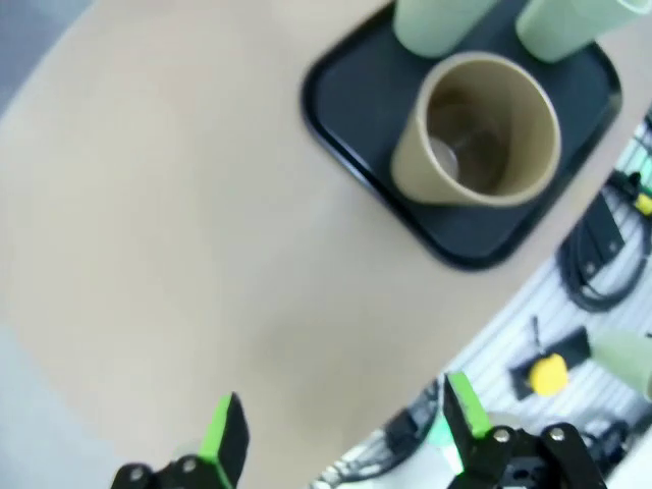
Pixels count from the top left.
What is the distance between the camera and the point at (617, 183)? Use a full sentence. The z-distance from the camera to the point at (617, 183) is 449 mm.
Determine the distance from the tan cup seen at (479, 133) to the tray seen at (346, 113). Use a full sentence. The Euclidean distance from the tan cup seen at (479, 133) to the tray seen at (346, 113) measures 122 mm.
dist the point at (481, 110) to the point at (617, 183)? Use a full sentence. The distance separating the point at (481, 110) and the point at (617, 183) is roughly 402 mm.
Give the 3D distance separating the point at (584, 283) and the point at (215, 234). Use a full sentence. A string stretched from the point at (584, 283) to the point at (215, 234) would measure 520 mm.
